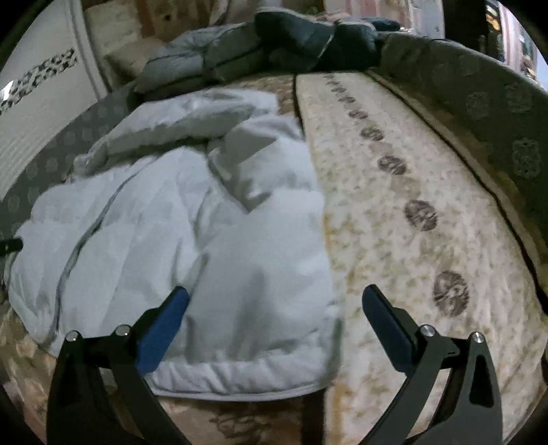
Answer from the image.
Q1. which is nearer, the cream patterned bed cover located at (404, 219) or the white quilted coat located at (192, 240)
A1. The white quilted coat

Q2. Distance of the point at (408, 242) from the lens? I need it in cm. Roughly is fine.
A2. 19 cm

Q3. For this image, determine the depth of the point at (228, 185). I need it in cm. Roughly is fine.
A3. 21 cm

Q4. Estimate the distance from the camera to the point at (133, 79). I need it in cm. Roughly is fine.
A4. 109 cm

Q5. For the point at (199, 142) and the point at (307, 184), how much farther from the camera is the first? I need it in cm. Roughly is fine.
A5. 10 cm

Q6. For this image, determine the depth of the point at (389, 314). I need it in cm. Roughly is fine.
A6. 8 cm

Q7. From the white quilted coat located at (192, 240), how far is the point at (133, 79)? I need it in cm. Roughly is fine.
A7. 183 cm

